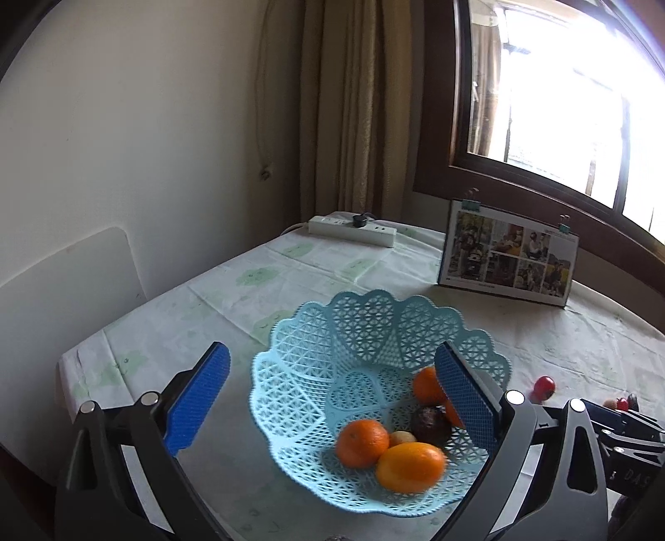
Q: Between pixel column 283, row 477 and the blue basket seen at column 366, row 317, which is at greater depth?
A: The blue basket seen at column 366, row 317.
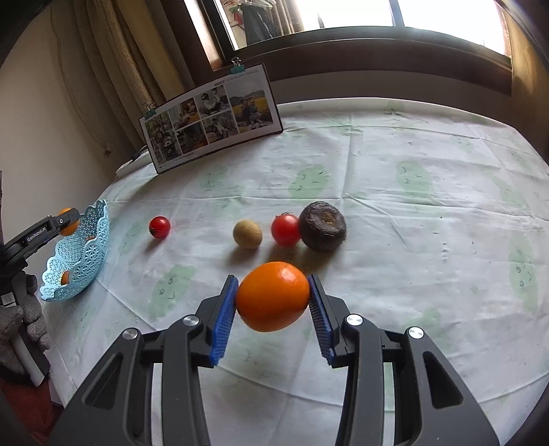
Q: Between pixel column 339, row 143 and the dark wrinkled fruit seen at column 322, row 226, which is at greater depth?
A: Pixel column 339, row 143.
